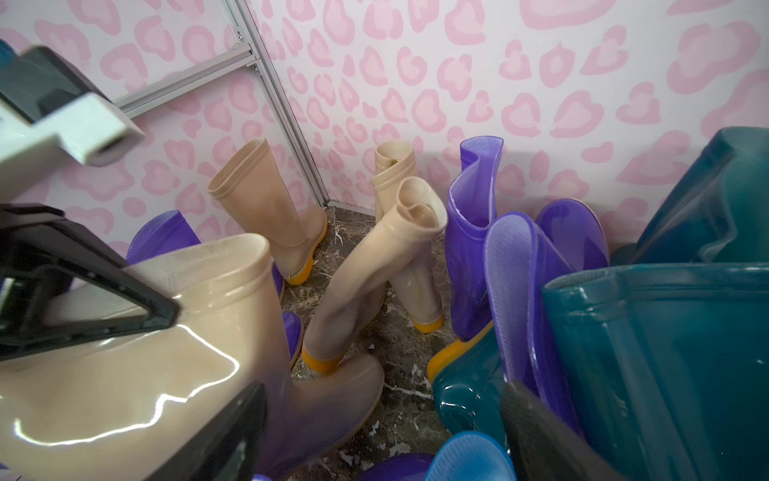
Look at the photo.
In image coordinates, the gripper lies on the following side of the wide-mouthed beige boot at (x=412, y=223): left.
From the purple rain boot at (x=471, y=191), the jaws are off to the left as seen in the photo.
